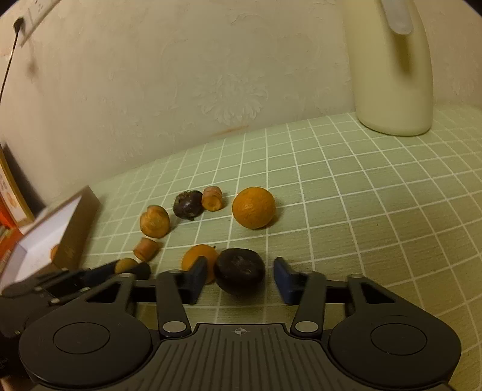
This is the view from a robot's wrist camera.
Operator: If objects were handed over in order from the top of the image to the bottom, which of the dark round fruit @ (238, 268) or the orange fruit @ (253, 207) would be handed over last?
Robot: The dark round fruit
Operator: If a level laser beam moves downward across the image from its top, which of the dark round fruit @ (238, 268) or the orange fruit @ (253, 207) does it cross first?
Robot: The orange fruit
